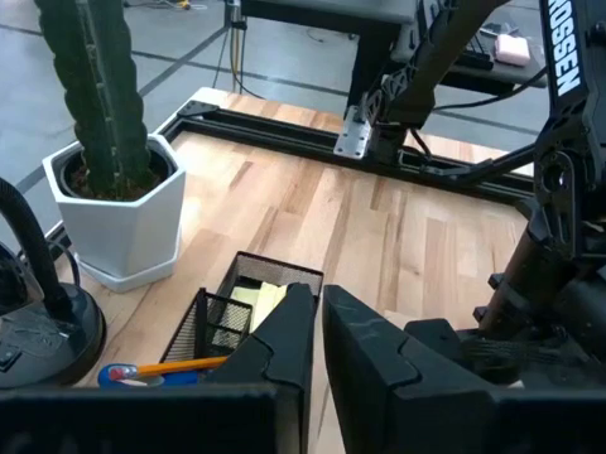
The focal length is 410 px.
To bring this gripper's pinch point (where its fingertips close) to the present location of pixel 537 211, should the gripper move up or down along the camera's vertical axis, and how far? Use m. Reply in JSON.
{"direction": "up", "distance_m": 0.032}

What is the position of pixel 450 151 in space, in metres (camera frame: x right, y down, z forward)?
(0.271, -0.139, 0.773)

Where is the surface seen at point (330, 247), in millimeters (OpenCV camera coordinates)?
(36, 29, 561)

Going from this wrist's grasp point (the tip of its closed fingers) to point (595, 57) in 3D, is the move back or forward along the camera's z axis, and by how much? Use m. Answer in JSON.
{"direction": "forward", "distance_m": 0.168}

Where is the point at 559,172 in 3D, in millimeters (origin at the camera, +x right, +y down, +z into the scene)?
(172, -37, 282)

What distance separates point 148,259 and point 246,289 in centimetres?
11.7

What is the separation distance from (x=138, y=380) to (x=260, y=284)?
0.744ft

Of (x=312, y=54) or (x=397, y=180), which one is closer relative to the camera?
(x=397, y=180)

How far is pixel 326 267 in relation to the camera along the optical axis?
53.2cm

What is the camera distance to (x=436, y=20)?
1.525ft

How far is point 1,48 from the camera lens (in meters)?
2.712

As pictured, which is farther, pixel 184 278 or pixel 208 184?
pixel 208 184

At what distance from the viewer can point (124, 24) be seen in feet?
1.105

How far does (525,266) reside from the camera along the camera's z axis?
319 mm

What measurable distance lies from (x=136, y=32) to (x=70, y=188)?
3.348 metres

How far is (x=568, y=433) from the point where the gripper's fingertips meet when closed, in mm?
76

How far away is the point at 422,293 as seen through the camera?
0.521 metres

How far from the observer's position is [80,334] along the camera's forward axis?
1.276 feet

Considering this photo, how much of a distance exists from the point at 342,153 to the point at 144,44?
2909 mm

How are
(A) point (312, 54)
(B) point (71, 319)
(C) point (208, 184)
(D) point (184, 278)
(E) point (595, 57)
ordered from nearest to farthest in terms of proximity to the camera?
(E) point (595, 57) → (B) point (71, 319) → (D) point (184, 278) → (C) point (208, 184) → (A) point (312, 54)

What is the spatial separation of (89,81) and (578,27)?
1.196 ft

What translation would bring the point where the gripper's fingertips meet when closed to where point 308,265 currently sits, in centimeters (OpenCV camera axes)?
(0.2, 3.0, 42.2)

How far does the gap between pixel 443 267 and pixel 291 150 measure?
12.62 inches

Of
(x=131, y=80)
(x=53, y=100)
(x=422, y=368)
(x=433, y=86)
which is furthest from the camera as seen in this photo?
(x=53, y=100)

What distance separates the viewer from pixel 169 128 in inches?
27.84

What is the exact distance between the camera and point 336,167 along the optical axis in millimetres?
703

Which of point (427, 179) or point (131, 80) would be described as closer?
point (131, 80)
